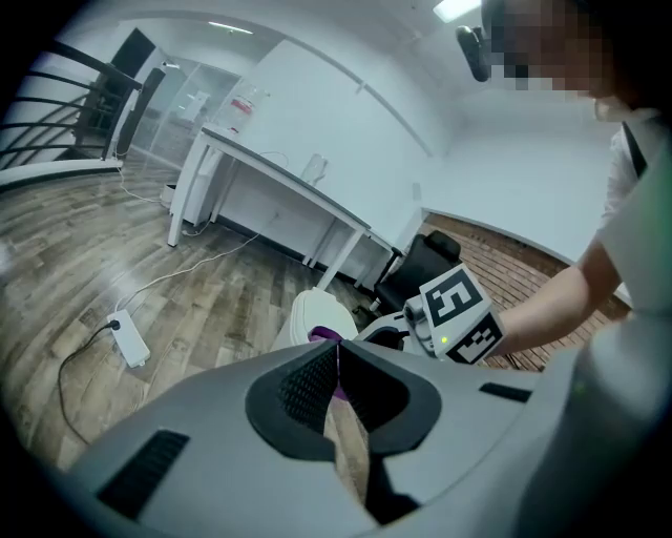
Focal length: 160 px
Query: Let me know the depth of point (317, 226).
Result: The depth is 1747 millimetres.
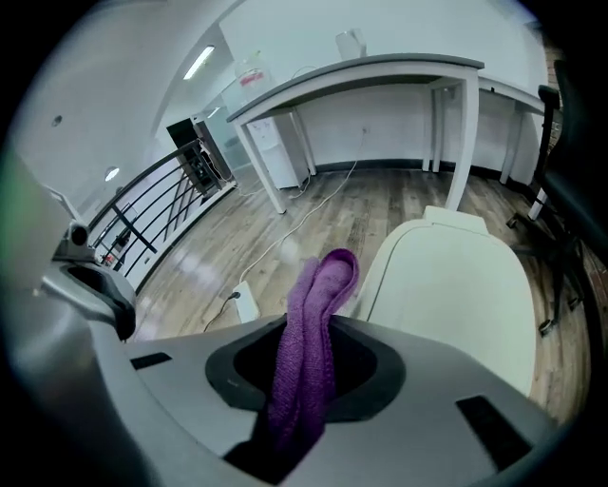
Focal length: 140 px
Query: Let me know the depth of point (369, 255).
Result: The depth is 621 millimetres.
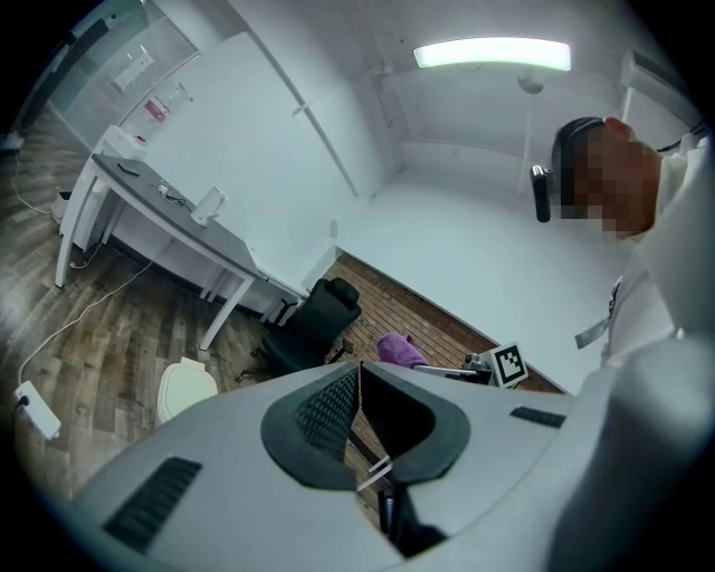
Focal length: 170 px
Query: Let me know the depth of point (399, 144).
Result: The depth is 2013 millimetres.
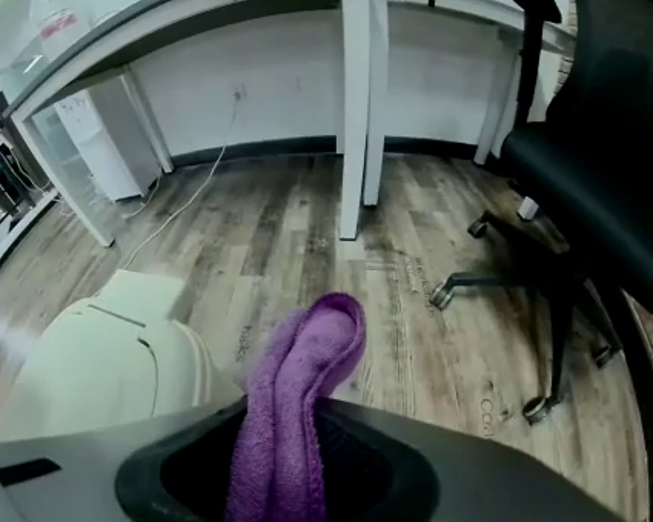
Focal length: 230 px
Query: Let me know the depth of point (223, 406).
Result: The depth is 78 millimetres.
